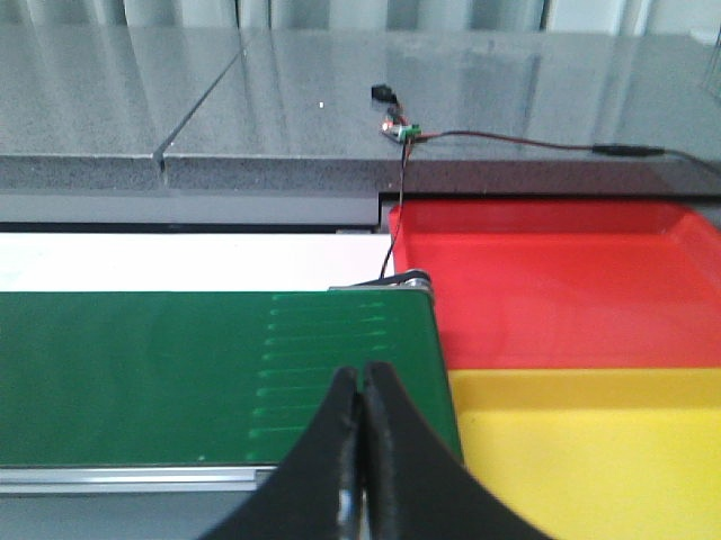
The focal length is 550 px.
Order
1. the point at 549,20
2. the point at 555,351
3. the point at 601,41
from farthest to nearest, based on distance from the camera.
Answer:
the point at 549,20
the point at 601,41
the point at 555,351

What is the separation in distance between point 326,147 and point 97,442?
36.4cm

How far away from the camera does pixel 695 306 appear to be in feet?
1.676

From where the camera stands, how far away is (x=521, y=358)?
1.347ft

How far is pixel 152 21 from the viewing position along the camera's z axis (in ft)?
3.625

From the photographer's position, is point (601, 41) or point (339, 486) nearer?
point (339, 486)

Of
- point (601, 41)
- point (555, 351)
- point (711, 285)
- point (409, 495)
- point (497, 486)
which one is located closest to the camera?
point (409, 495)

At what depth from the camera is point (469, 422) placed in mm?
397

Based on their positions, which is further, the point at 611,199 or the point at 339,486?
the point at 611,199

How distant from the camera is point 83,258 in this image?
1.889ft

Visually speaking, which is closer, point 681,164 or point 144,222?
point 681,164

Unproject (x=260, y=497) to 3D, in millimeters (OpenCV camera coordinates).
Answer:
(-12, 30, 69)

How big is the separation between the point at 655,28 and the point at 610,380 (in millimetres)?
976

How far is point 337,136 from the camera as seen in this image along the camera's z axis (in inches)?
23.80

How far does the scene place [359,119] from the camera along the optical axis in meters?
0.650

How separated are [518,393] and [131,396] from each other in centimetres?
26.1

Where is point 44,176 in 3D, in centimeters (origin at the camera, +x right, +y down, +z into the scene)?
(-31.5, -8.2, 56.4)

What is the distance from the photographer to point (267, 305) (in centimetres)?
39.9

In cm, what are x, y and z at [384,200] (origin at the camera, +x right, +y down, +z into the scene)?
(3.0, -6.1, 60.2)

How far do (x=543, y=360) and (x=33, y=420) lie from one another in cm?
33.3

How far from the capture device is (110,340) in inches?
14.52

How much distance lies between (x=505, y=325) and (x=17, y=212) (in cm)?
52.3

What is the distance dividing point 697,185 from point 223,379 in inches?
20.15
